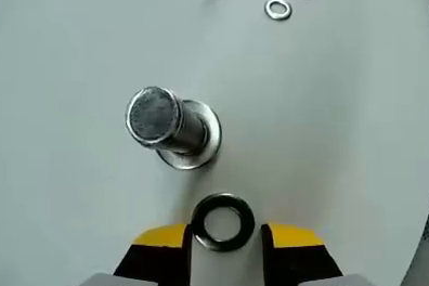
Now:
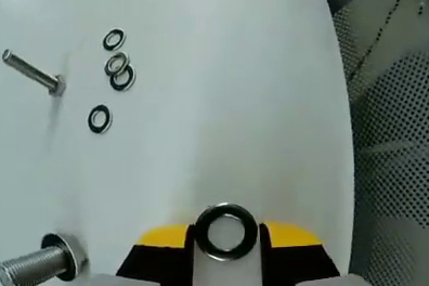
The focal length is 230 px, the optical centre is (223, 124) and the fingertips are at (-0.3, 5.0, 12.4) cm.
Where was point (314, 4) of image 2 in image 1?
[426, 7]
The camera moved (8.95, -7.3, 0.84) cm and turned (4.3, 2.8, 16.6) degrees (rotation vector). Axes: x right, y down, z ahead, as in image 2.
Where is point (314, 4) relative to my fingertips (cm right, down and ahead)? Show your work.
Same point in image 1: (426, 7)
Lens distortion: too large to triangulate
Depth by eye ≈ 15.4 cm
Right of the camera ≈ 7.2 cm
Down from the camera ≈ -9.5 cm
Offset = (right, down, depth) − fingertips = (7.2, -9.5, 15.4) − (-0.3, 5.0, 12.4) = (7.5, -14.5, 3.0) cm
Between the fingers? no
